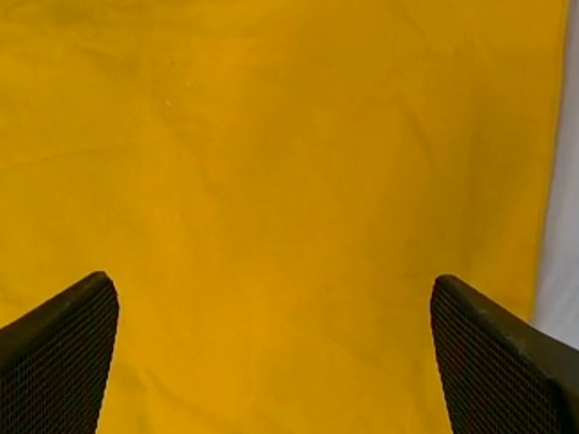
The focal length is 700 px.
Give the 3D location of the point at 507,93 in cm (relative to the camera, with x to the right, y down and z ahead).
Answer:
(8.1, -4.6, 25.8)

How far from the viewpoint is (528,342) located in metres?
0.105

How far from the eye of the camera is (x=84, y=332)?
0.127 metres

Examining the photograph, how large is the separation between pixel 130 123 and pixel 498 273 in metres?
0.182

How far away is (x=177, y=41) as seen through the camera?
319 millimetres

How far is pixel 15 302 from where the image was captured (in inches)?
14.13

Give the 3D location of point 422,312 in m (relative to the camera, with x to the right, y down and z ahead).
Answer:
(0.052, 0.037, 0.274)

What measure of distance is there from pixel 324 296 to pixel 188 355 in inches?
2.87

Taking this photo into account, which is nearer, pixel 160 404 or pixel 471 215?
pixel 471 215

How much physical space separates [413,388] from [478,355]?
0.166 m

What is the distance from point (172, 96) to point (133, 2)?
0.170 ft

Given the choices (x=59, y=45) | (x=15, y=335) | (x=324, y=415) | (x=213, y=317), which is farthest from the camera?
(x=59, y=45)

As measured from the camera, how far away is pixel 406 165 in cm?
27.5

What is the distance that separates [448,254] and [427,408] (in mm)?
61

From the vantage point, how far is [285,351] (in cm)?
29.8

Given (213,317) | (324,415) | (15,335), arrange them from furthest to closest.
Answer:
1. (213,317)
2. (324,415)
3. (15,335)

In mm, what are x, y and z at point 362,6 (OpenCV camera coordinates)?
(30, -86, 282)

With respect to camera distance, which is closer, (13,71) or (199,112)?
(199,112)

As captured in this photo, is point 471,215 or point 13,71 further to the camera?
point 13,71

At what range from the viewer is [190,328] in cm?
31.7

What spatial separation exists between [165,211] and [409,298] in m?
0.120

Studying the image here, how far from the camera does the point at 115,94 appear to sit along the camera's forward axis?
334 millimetres

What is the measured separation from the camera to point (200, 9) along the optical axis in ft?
1.029
